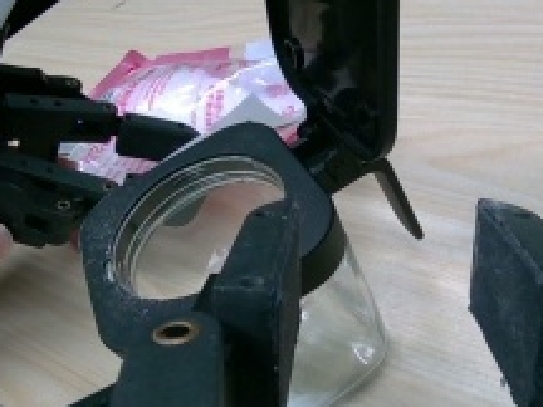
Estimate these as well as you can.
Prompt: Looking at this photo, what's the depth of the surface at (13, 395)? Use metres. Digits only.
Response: 0.262

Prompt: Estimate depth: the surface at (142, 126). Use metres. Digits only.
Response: 0.289

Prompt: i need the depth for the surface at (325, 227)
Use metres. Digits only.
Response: 0.150

